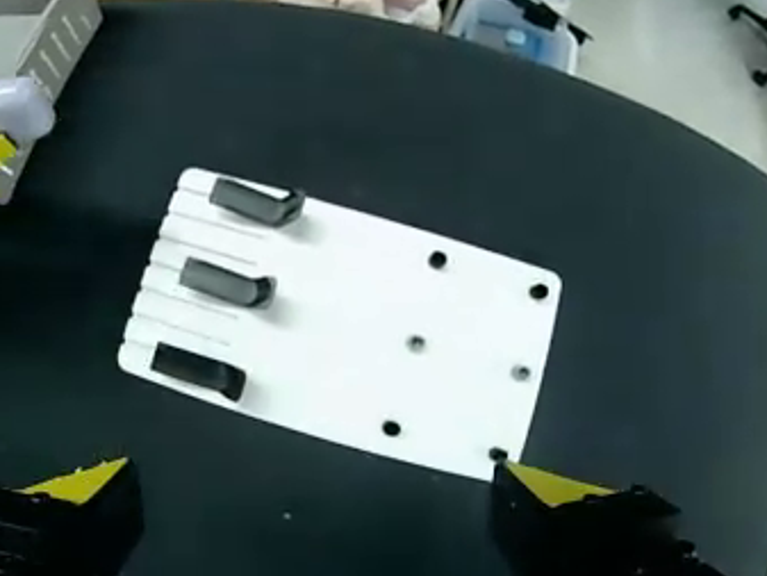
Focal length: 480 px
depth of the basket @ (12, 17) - 409 mm.
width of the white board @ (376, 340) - 159 mm.
